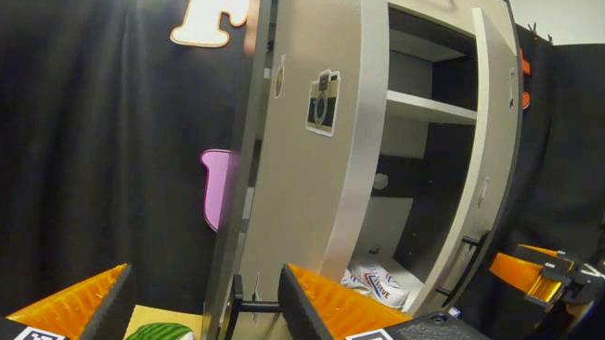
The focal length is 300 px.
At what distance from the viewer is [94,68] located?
0.534 m

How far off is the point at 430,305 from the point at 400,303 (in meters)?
0.072

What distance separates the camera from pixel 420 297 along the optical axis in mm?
542

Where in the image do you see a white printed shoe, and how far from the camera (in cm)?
(379, 283), 60.0 cm

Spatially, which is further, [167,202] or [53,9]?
[167,202]

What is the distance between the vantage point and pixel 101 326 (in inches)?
2.89

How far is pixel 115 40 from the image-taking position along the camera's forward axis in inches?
22.69

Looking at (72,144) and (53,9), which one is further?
(72,144)

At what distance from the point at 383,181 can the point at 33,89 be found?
0.811 metres

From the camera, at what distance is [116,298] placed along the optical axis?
0.308 ft

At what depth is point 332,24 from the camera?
165 mm

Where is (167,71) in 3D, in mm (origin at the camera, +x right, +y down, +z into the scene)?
(-336, -288, 661)

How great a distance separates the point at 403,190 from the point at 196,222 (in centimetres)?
57.1

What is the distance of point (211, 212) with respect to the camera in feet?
2.515

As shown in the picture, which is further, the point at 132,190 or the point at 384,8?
the point at 132,190

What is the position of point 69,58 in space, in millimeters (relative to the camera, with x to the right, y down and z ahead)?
(-465, -260, 426)

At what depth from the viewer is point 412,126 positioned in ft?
2.384

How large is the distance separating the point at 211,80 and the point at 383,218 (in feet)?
2.007
